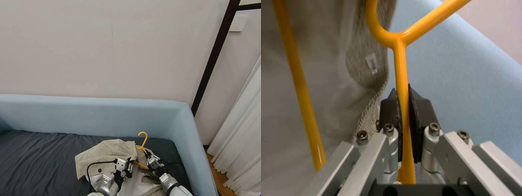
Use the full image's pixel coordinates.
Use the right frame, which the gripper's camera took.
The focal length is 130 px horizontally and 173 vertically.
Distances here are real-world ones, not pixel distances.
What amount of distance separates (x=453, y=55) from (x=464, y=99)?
0.398 ft

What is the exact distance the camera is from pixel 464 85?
453mm

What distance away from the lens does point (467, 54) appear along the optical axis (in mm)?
438

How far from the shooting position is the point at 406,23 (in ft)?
1.660

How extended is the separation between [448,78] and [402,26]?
227 millimetres

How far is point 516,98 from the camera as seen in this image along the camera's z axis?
400mm

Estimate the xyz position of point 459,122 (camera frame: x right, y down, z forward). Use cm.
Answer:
(24.9, 6.7, 47.4)

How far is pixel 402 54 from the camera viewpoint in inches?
5.08

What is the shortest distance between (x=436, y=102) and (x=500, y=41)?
301 mm

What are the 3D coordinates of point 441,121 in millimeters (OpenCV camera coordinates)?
(195, 68, 499)

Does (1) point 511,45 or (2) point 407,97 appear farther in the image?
(1) point 511,45

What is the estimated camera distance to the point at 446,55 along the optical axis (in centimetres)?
46.4

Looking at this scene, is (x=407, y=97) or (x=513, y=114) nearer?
(x=407, y=97)

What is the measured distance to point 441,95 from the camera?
1.602 ft

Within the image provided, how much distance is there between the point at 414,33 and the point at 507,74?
441 millimetres

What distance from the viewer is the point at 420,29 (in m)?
0.126

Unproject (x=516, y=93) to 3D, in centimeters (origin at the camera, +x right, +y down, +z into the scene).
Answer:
(38.3, -0.9, 39.8)

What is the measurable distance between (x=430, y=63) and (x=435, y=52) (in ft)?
0.112

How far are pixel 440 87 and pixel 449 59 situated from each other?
78 millimetres

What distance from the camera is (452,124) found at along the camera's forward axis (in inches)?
19.07

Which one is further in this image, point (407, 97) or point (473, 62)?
point (473, 62)
